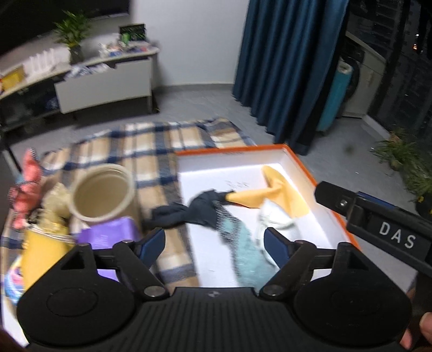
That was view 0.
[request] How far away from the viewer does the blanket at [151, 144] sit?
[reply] 43.5cm
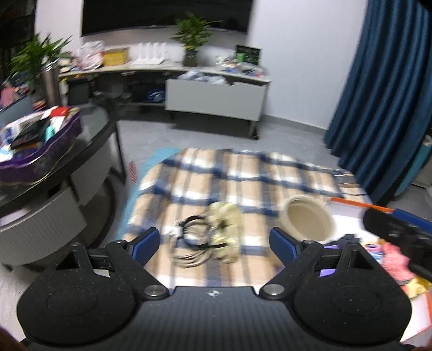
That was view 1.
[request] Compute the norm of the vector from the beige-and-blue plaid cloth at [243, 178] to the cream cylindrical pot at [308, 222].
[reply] 20.2cm
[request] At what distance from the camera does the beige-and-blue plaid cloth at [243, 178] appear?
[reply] 45.6cm
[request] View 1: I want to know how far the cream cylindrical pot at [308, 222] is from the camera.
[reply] 28.6cm
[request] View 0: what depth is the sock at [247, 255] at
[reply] 23.3cm
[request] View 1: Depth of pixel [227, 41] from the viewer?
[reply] 123.2cm
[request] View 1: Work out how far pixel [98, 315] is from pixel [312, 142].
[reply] 179.3cm
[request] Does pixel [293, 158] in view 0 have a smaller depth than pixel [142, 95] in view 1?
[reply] Yes
